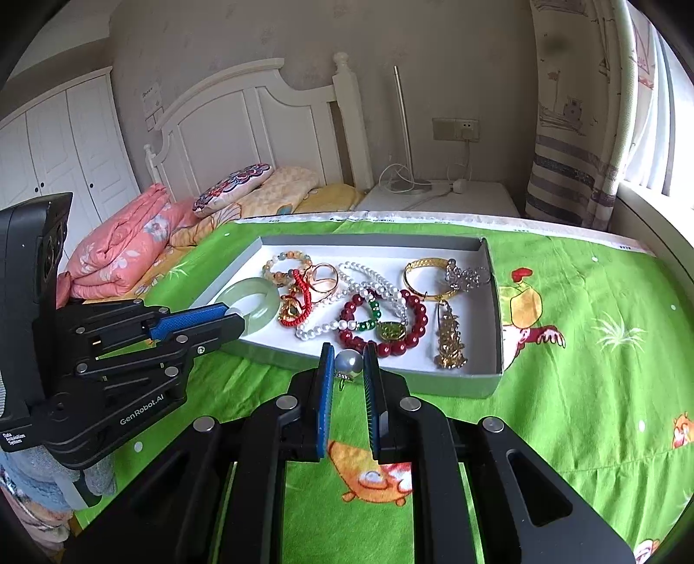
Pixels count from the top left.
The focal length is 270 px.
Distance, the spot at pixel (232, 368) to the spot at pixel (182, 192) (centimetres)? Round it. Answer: My estimate is 170 cm.
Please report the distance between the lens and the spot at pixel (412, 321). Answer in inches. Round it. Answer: I'd say 9 in.
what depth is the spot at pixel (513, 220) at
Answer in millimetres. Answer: Roughly 341 mm.
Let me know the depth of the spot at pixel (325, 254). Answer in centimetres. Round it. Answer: 33 cm.
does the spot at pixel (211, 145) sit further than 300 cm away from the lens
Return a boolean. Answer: false
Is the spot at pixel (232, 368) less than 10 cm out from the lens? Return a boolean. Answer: false
